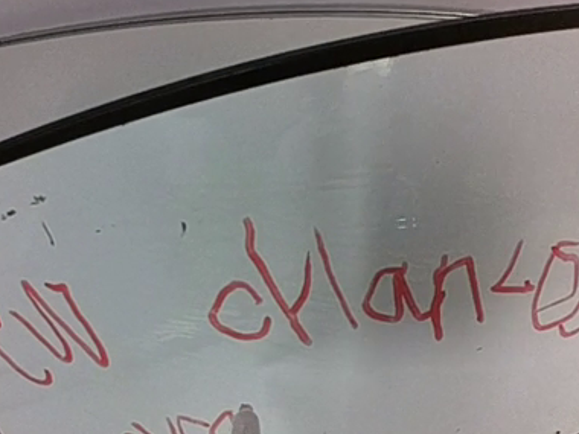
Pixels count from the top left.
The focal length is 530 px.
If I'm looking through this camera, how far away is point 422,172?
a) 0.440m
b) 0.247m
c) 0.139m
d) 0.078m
c
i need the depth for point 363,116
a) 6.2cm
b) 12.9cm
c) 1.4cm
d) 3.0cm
b
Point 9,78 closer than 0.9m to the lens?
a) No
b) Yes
b
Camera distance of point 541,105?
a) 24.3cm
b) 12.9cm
b
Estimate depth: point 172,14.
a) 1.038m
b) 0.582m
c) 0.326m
b
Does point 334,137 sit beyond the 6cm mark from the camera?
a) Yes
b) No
a
